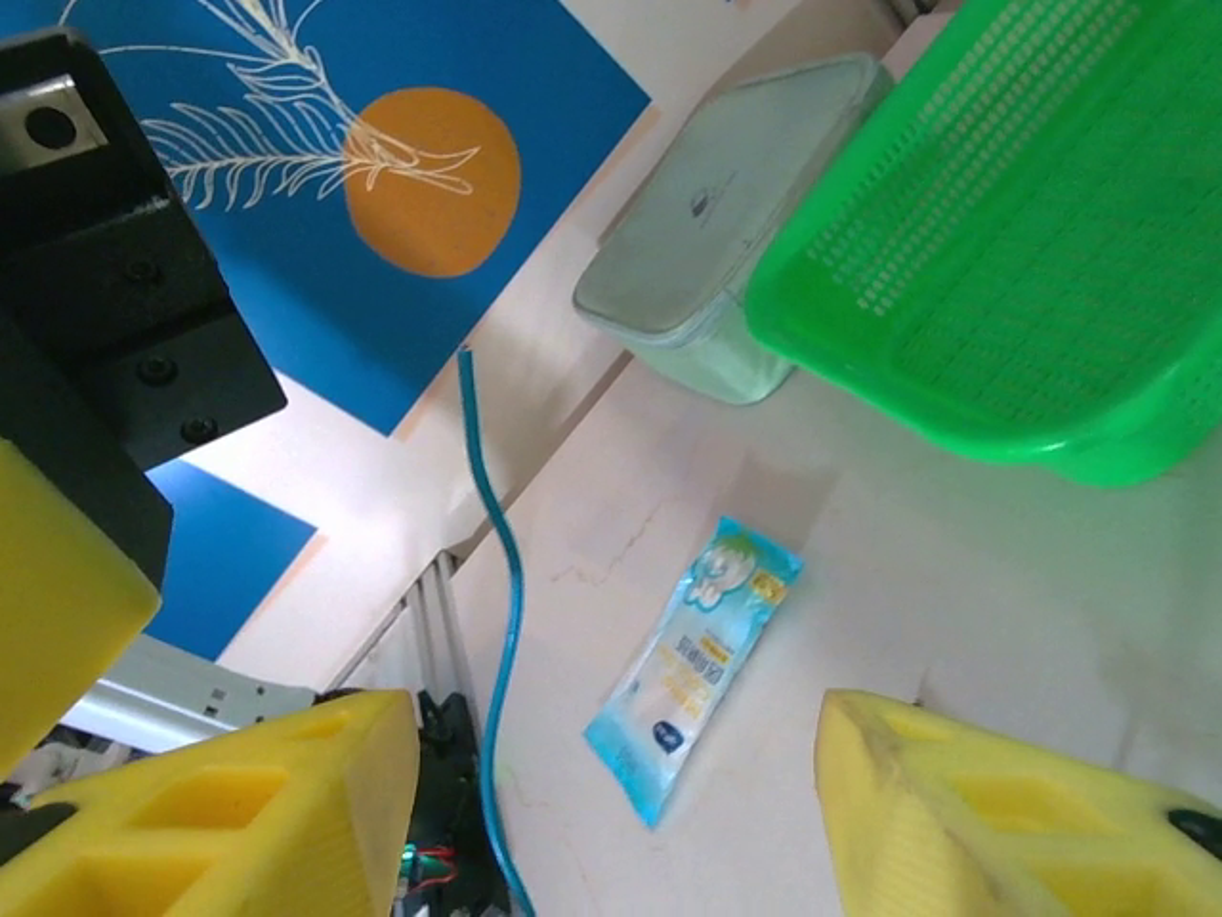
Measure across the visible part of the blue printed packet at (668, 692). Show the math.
Real size ≈ 17.3 cm
Edge pixels: (618, 782), (758, 536)
Size in the image = √((758 - 618)² + (782 - 536)²) = 283 px
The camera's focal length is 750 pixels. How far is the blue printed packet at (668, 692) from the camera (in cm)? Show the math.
Distance = focal length × real size / size in the image = 750 × 17.3 / 283 = 45.8 cm
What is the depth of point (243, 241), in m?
0.64
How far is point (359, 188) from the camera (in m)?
0.65
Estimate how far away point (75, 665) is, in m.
0.08
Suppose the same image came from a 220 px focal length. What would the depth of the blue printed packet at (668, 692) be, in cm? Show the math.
Distance = focal length × real size / size in the image = 220 × 17.3 / 283 = 13.4 cm
